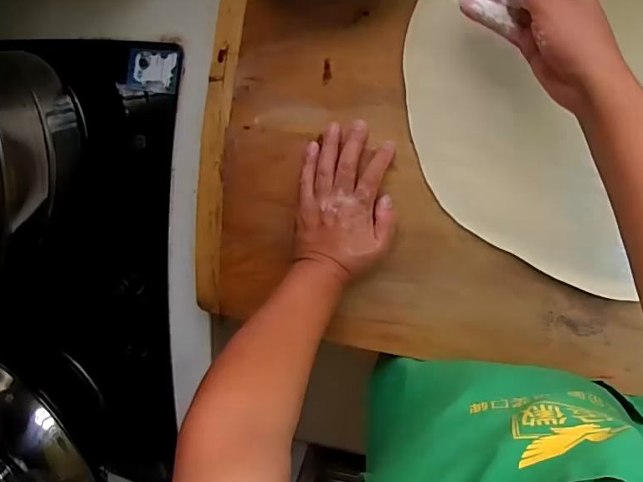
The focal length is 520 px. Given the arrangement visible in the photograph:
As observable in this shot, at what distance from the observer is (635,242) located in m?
0.320

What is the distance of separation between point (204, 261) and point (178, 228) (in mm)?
79

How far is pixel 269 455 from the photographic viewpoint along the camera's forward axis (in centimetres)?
35.9

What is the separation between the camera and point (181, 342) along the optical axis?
2.472ft

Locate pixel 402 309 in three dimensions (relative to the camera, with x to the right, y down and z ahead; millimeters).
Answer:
(93, 78, 584)

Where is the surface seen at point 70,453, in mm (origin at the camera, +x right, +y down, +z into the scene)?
(-386, 298, 653)

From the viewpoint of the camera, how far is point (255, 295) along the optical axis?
25.74 inches

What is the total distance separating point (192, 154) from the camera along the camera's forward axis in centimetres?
65.7

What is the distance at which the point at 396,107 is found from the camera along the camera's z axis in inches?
20.40

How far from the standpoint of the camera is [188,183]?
2.200 feet

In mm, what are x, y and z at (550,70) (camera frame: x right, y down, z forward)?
(162, -128, 338)

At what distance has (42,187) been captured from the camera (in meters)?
0.557

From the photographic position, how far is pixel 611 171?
12.87 inches
